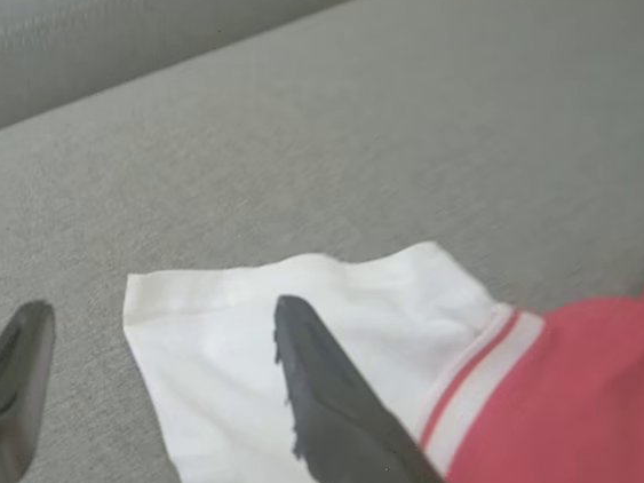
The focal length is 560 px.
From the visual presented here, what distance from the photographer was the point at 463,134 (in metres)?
0.32

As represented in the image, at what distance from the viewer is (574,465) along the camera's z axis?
0.731 ft

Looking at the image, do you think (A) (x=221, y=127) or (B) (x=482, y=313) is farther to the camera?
(A) (x=221, y=127)

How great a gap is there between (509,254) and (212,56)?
0.20m

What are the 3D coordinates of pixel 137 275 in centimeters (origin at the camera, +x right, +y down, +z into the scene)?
(-7.4, 1.4, 22.0)

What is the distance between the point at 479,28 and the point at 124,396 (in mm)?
309

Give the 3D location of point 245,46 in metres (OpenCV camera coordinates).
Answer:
(-0.047, -0.119, 0.348)

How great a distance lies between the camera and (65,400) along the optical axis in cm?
18.8

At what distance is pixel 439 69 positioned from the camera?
346mm

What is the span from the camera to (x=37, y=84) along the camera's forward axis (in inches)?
14.23

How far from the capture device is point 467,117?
1.060 feet

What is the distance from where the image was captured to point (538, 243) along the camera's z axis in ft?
0.93

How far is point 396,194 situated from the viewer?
0.922ft

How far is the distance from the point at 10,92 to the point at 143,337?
0.25 meters

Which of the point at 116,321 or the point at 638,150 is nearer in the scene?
the point at 116,321

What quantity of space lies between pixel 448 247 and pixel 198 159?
4.72 inches

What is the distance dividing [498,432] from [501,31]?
0.839ft

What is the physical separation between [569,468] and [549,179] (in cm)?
14.2

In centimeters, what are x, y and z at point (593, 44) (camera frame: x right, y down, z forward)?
(15.6, -11.7, 39.0)

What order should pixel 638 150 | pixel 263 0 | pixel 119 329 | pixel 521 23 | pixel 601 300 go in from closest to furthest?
1. pixel 119 329
2. pixel 601 300
3. pixel 638 150
4. pixel 521 23
5. pixel 263 0

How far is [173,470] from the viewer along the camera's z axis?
18.7 cm

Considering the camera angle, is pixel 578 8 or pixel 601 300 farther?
pixel 578 8

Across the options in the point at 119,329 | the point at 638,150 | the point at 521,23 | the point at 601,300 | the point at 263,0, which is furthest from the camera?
the point at 263,0
